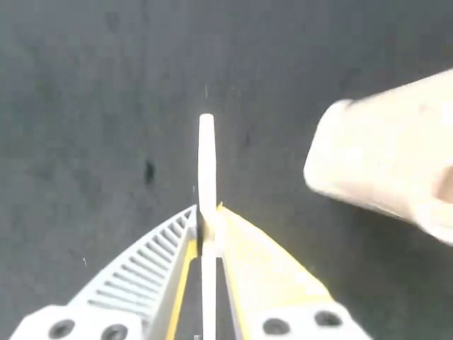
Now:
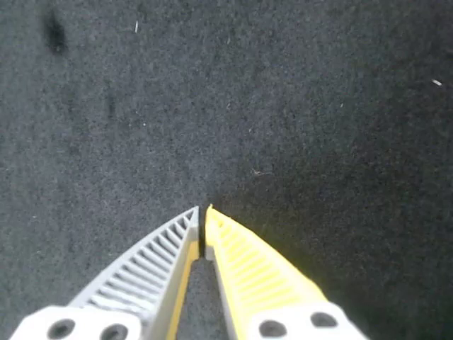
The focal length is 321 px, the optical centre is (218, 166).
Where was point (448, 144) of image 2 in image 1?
hidden
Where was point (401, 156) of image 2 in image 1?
hidden
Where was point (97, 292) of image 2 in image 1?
on the gripper
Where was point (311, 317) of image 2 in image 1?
on the gripper
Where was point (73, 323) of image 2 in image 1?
on the gripper
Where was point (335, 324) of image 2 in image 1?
on the gripper
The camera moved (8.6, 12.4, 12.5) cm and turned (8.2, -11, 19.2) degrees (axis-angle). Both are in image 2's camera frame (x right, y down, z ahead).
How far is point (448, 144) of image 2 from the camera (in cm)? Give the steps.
Same point in image 1: hidden, so can't triangulate
Depth by eye ≈ 12.3 cm
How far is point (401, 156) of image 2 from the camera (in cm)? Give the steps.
Same point in image 1: hidden, so can't triangulate
Depth by eye ≈ 12.6 cm
